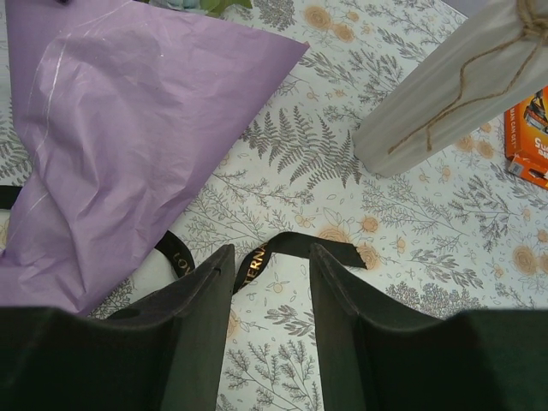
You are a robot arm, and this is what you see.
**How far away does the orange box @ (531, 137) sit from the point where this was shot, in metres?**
approx. 0.479 m

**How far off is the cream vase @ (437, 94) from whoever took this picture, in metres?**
approx. 0.282 m

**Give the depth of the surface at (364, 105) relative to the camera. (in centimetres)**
approx. 43.5 cm

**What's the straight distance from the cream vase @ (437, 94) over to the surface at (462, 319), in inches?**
approx. 11.6 in

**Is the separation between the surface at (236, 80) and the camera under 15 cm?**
no

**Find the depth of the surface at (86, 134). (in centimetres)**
approx. 24.5 cm

